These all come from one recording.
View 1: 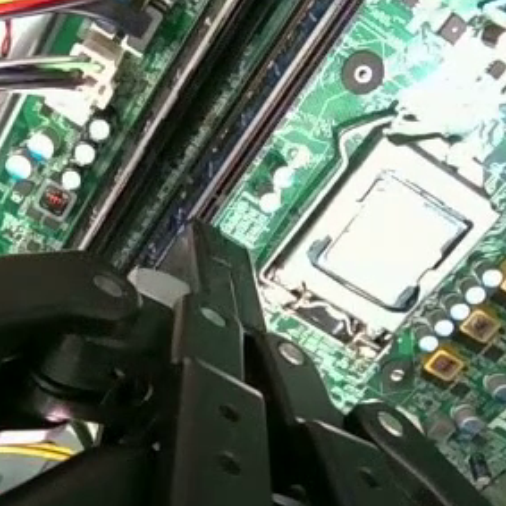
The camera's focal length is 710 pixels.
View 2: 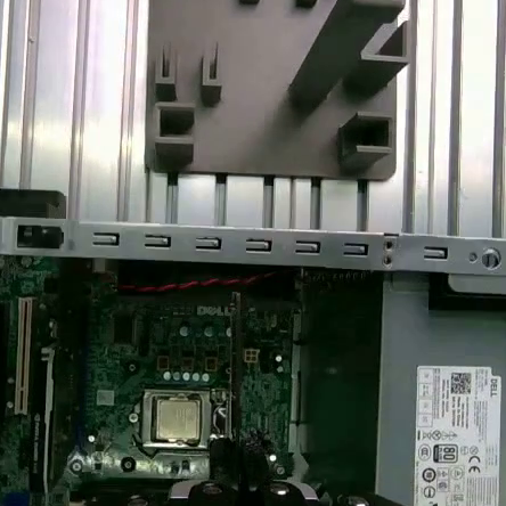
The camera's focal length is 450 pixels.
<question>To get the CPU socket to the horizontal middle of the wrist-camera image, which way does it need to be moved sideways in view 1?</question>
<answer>Left.</answer>
